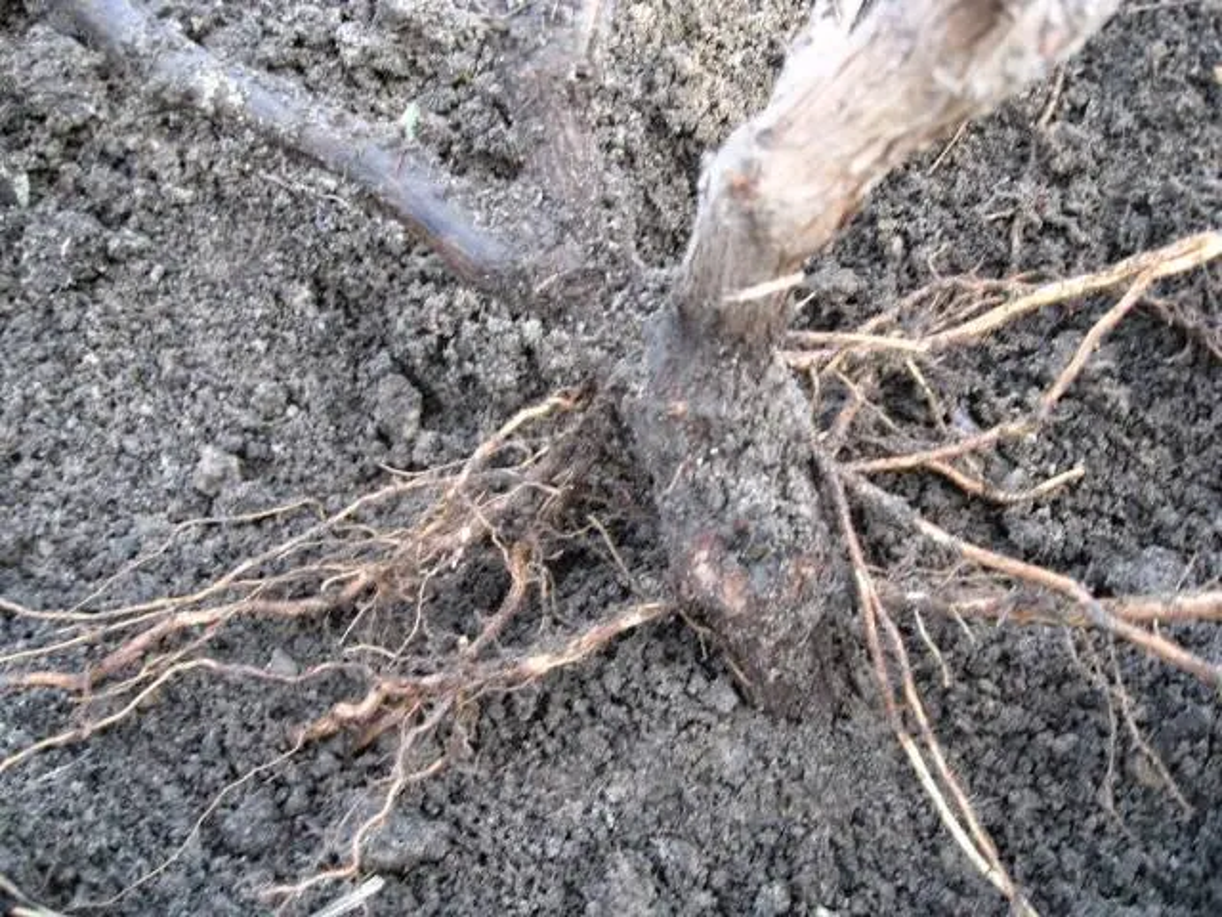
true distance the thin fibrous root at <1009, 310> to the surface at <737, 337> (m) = 0.106
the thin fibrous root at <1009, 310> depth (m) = 0.544
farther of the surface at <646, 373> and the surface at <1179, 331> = surface at <1179, 331>
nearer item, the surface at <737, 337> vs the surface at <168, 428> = surface at <737, 337>
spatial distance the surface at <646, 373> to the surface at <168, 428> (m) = 0.162
